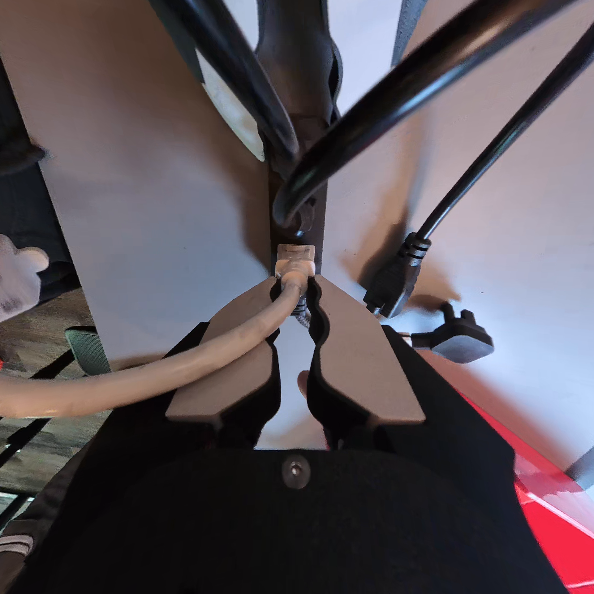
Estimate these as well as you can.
- What's the z-distance of pixel (586,252) from the camera? A rough figure will do. Tell me briefly.
- Approximately 7 inches.
- depth check: pixel (335,406) vs pixel (555,75), which is farther
Answer in a sentence.
- Pixel (555,75) is farther.
- Need the farther of pixel (568,262) and pixel (147,320) from the camera. Answer in a sentence.
- Pixel (147,320) is farther.
